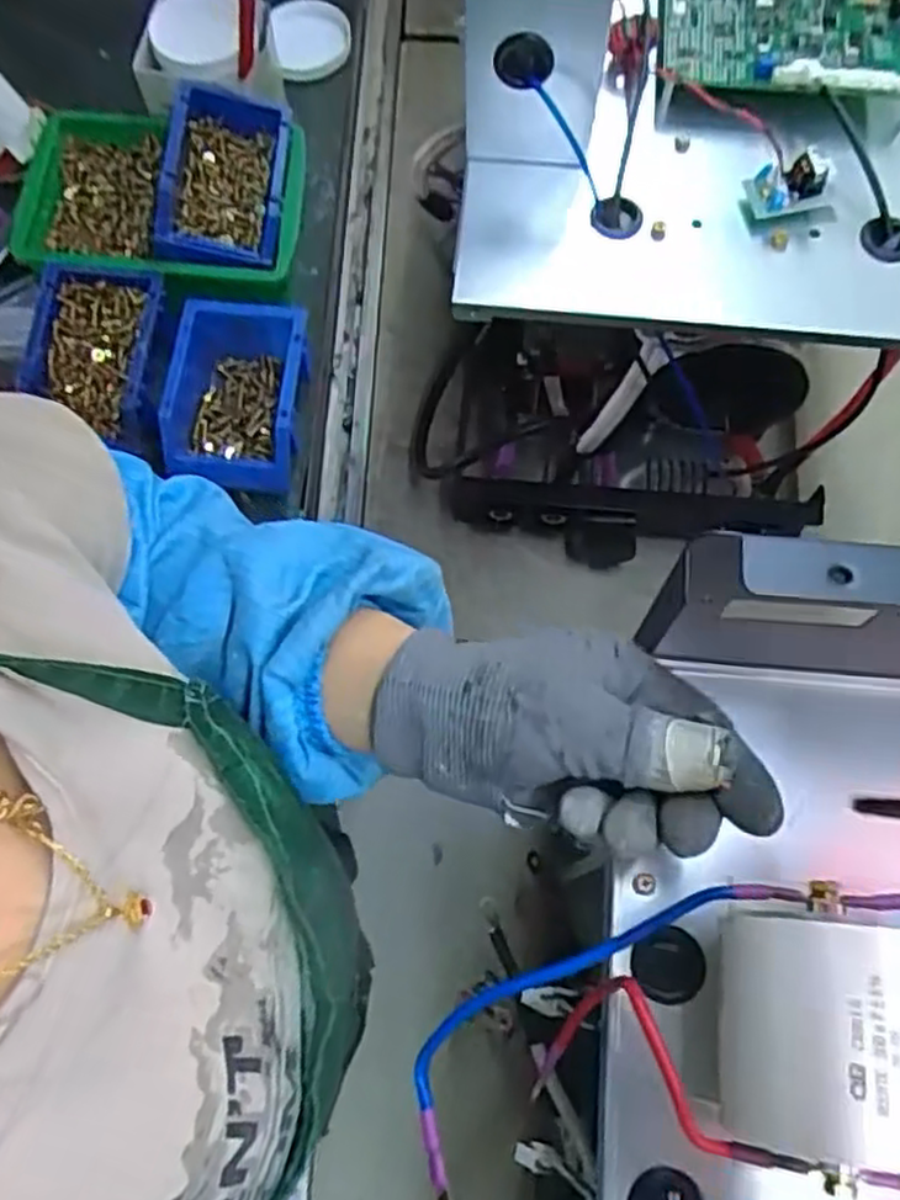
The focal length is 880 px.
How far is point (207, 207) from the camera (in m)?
0.76
